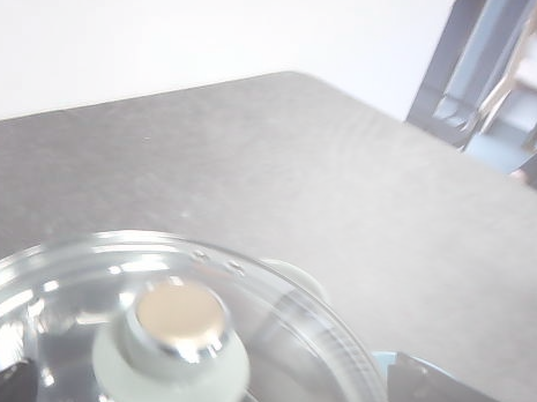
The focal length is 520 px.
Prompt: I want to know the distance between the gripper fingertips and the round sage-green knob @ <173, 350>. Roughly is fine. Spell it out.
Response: eighty-five millimetres

